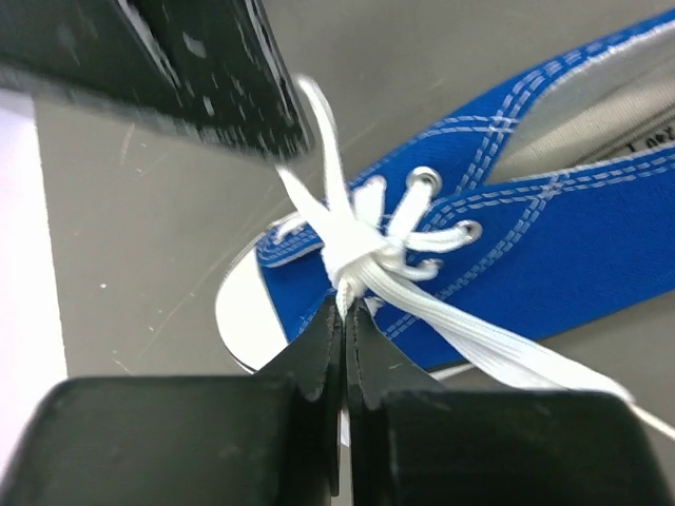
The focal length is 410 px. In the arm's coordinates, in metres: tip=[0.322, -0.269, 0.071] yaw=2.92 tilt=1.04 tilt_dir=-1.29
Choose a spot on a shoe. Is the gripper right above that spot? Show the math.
Shoe: pixel (542, 218)
Where the gripper would land: (420, 293)
Offset right in the picture ≈ 0.063 m
Offset up in the picture ≈ 0.030 m
Picture right, in the arm's axes = (cos(yaw), sin(yaw)) = (cos(2.92), sin(2.92)) = (-0.976, 0.220)
Picture up, in the arm's axes = (-sin(yaw), cos(yaw)) = (-0.220, -0.976)
Move = offset right * picture right + offset up * picture up = 0.063 * (-0.976, 0.220) + 0.030 * (-0.220, -0.976) = (-0.068, -0.015) m
Goal = tip + move = (0.322, -0.269) + (-0.068, -0.015) = (0.254, -0.284) m
Distance to move = sqrt((-0.068)^2 + (-0.015)^2) = 0.070 m
Lined up (within 0.02 m)? 0.070 >= 0.02, so no
